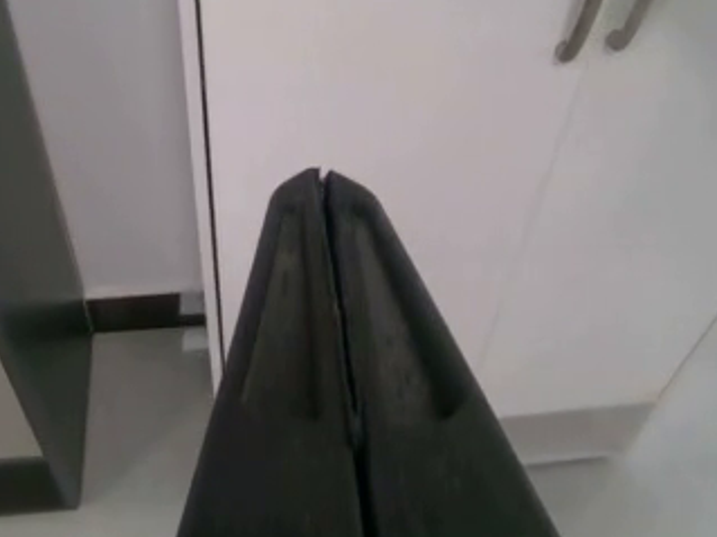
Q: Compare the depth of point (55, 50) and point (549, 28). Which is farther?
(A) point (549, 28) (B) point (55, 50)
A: B
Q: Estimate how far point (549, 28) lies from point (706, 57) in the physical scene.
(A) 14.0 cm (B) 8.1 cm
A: A
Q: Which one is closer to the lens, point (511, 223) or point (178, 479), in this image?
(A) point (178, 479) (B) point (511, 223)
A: B
